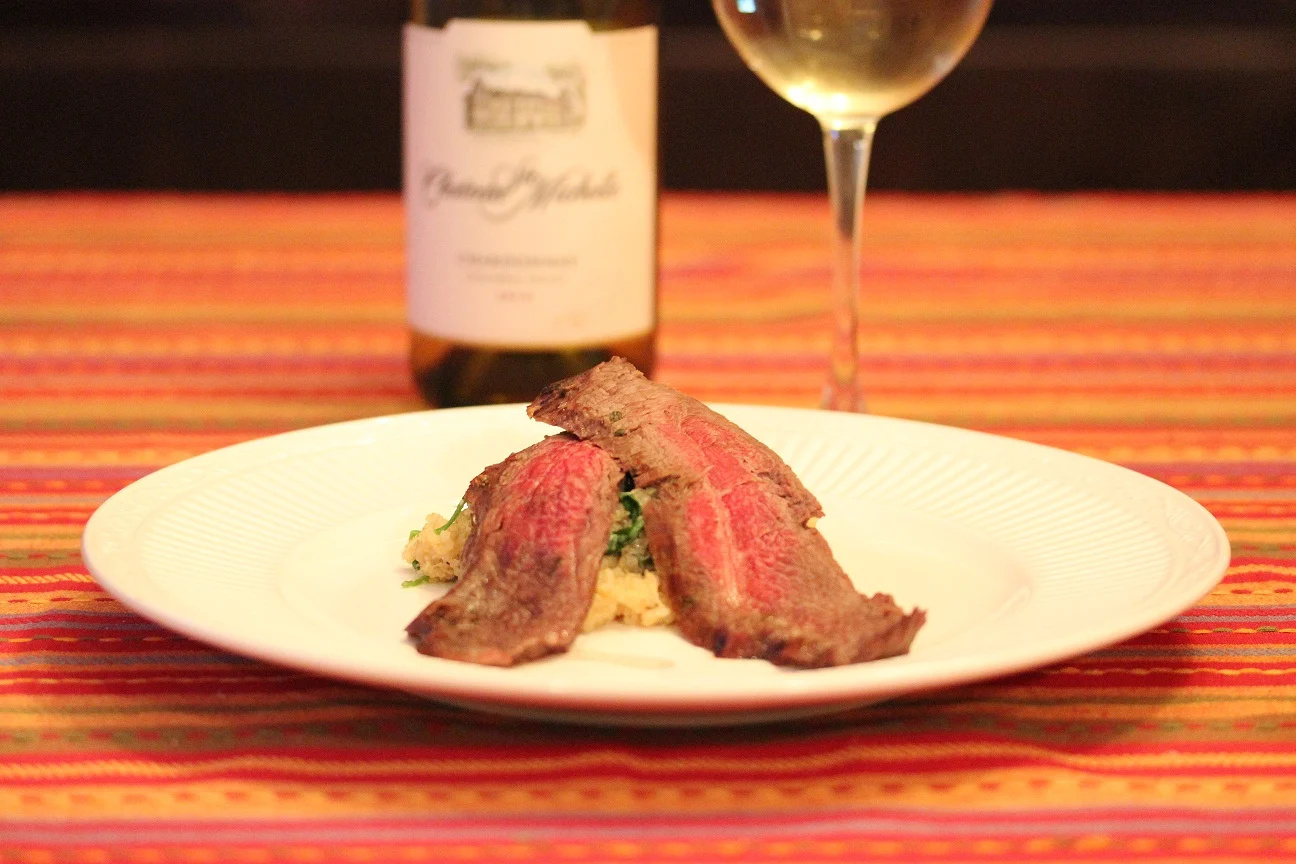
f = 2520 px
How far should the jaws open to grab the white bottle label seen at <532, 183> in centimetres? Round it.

About 10 centimeters

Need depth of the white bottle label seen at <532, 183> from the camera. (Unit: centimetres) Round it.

About 77 centimeters

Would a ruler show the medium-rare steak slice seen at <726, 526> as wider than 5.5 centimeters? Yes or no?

No

